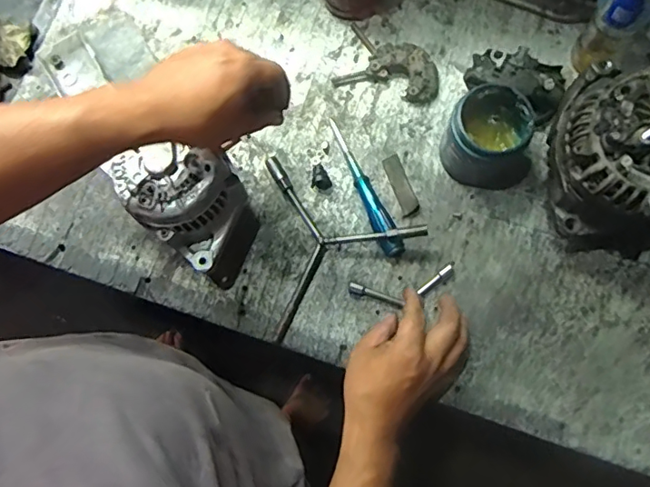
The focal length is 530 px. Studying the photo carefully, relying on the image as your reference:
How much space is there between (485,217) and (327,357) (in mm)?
269

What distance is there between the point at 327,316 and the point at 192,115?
1.018 ft

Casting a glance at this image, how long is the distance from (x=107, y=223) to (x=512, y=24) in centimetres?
61.7

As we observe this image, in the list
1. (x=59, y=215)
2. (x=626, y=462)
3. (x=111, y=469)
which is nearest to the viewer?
(x=111, y=469)

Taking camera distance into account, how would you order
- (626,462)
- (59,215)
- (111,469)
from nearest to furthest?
(111,469), (626,462), (59,215)

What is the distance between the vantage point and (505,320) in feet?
2.142

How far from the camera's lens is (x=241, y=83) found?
1.502 feet

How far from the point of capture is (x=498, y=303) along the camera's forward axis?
2.158 feet

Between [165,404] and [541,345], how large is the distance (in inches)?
17.95

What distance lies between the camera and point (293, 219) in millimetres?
685

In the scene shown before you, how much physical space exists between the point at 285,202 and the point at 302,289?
117mm

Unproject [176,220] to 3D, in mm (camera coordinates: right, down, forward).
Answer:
(-152, -24, 542)

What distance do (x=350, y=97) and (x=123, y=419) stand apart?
513 mm

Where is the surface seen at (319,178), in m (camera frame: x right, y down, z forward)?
(-0.008, -0.084, 0.680)

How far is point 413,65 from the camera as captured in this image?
27.63 inches

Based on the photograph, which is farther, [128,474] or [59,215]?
[59,215]

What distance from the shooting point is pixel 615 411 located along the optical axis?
2.057ft

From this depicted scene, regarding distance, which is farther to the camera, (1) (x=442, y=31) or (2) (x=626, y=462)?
(1) (x=442, y=31)

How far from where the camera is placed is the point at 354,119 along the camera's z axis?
0.716 m

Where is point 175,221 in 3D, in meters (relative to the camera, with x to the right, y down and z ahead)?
(-0.153, -0.023, 0.542)

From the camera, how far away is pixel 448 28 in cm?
74.1

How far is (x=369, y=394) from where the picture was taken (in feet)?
1.723

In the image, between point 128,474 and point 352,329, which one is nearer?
point 128,474
